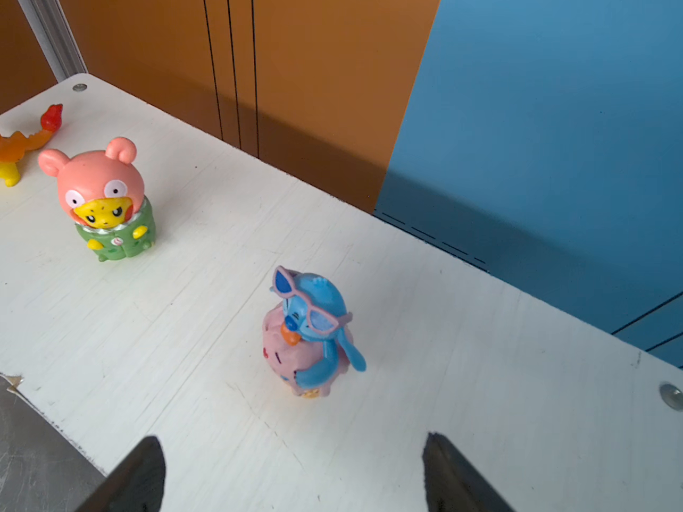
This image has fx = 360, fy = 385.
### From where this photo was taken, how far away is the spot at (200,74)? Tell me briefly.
Approximately 19.6 in.

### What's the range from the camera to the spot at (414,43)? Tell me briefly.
Roughly 13.9 in from the viewpoint.

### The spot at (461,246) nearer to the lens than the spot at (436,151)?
No.

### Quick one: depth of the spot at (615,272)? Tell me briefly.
That's 17.0 in.

